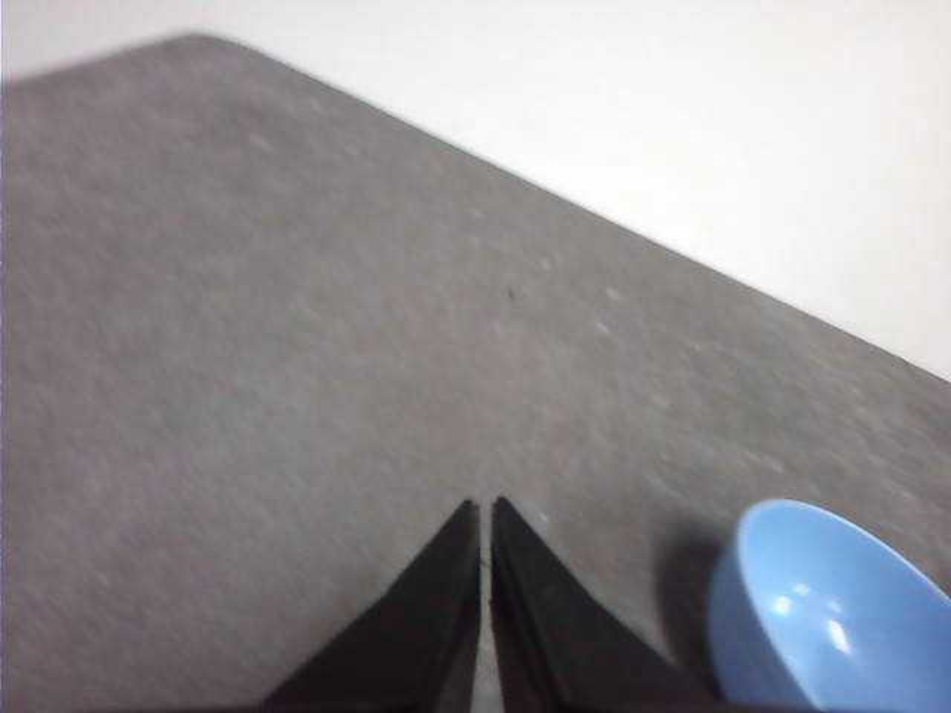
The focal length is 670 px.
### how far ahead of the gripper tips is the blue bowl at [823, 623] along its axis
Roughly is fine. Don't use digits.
fourteen centimetres

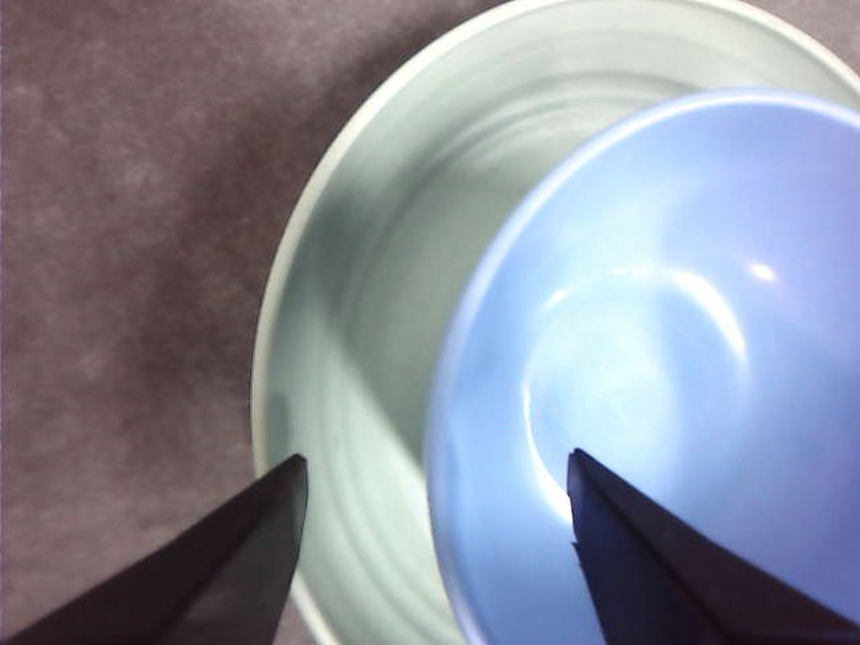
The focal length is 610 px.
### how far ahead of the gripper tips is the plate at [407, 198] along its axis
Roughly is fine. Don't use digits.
five centimetres

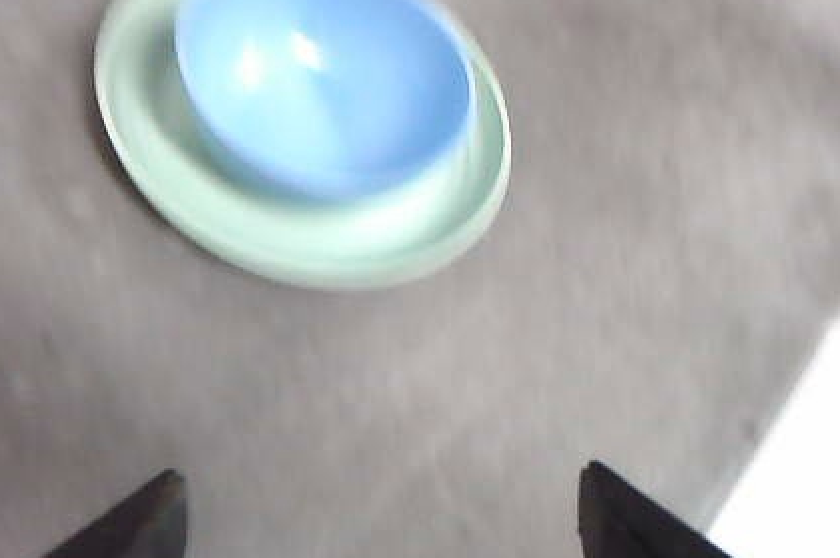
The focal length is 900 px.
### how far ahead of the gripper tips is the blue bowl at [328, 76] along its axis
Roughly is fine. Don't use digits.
thirty-six centimetres

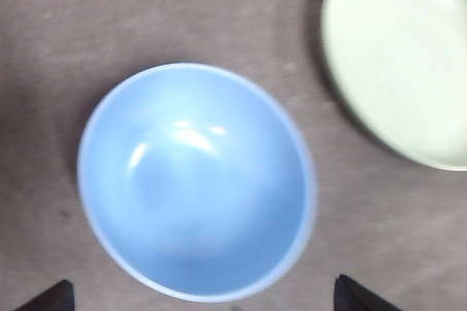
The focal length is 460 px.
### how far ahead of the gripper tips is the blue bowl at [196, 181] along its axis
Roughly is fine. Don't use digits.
eighteen centimetres

